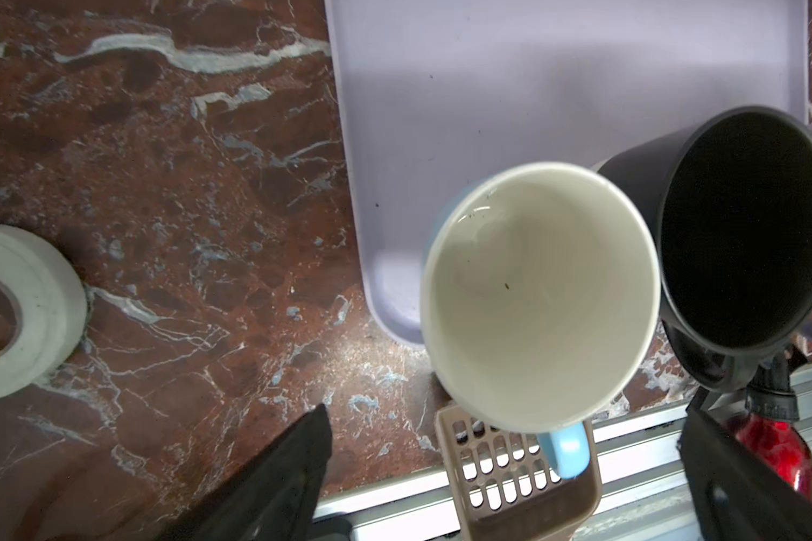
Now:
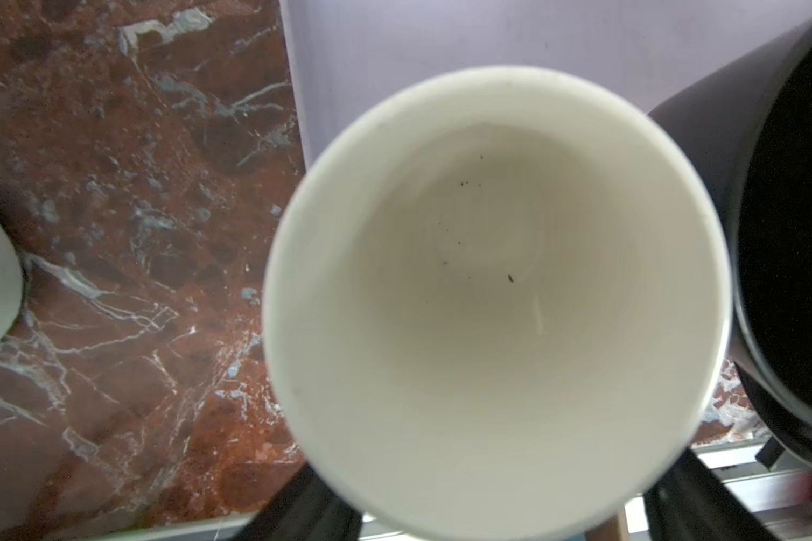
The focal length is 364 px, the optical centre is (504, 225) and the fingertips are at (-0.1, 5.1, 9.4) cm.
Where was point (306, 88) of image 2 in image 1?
[354, 146]
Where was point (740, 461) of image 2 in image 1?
[676, 417]
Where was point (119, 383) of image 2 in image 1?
[171, 398]
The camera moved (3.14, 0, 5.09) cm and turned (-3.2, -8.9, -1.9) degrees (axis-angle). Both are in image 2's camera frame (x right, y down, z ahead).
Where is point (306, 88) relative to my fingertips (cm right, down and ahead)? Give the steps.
Match in image 1: (354, 146)
Lens distortion: small
Corrected for the turn = (354, 146) rotated by (3.2, 8.9, 1.9) degrees = (418, 125)
Disparity in x = 418 - 306 = 112 px
Pixels from centre = 418 - 504 = -86 px
Depth = (focal length × move right - pixels from centre × move ahead) / disparity = (364 × 3.14 - (-86) × 5.09) / 112 = (1142.96 - (-437.74)) / 112 = 1580.7 / 112 = 14.1 cm
Right of the camera ≈ -7.7 cm
Down from the camera ≈ -5.0 cm
Offset = (right, down, depth) - fingertips = (-7.7, -5.0, 14.1) - (-0.1, 5.1, 9.4) = (-7.6, -10.1, 4.7) cm
Would closing now pinch that exact spot? no
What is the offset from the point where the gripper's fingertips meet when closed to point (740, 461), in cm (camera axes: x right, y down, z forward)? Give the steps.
Match in image 1: (676, 417)
Lens distortion: small
Corrected for the turn = (676, 417) rotated by (3.2, 8.9, 1.9) degrees = (738, 414)
Disparity in y = 414 - 461 = -47 px
Pixels from centre = 414 - 225 = 189 px
Depth = (focal length × move down - pixels from centre × move ahead) / disparity = (364 × 0 - 189 × 5.09) / (-47) = (0 - 962.01) / (-47) = -962.01 / (-47) = 20.5 cm
Right of the camera ≈ 13.4 cm
Down from the camera ≈ 12.5 cm
Offset = (right, down, depth) - fingertips = (13.4, 12.5, 20.5) - (-0.1, 5.1, 9.4) = (13.5, 7.4, 11.1) cm
Would closing now pinch that exact spot? no
